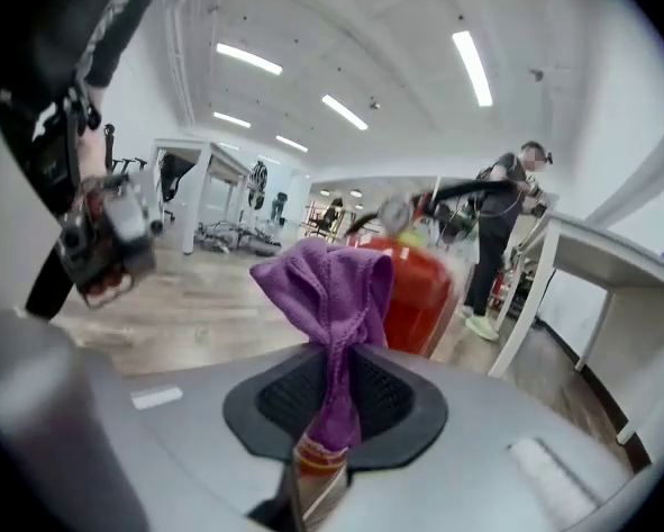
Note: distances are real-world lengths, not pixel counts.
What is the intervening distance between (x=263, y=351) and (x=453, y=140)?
487.6cm

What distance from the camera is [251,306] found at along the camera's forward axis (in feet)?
2.266

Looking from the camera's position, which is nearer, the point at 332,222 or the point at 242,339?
the point at 242,339

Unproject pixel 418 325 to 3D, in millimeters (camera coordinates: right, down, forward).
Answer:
(75, 52, 133)

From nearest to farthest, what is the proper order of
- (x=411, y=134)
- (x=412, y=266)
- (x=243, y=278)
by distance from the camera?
(x=412, y=266) < (x=243, y=278) < (x=411, y=134)

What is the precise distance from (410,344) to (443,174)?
4228 mm

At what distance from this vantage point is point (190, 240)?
0.991m

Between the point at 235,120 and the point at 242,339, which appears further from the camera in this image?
the point at 235,120

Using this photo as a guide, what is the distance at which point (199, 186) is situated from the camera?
0.915 metres

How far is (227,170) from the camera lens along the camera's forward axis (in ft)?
4.028

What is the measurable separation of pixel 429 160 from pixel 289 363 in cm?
466.3

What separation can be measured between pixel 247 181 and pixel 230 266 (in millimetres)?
1090

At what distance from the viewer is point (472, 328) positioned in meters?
1.013

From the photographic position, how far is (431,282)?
0.390 feet

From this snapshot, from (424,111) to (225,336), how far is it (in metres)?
4.722

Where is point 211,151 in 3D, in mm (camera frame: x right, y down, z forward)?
(-802, -745, 858)

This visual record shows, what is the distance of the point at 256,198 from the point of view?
2.821 meters

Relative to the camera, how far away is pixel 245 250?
1473 millimetres

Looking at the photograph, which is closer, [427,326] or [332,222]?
[427,326]

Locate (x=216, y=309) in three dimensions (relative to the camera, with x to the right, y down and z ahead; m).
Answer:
(-0.451, 0.172, 0.585)

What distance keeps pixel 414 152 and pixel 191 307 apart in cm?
499.2

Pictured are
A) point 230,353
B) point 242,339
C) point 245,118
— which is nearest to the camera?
point 230,353

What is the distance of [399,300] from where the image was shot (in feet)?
0.438
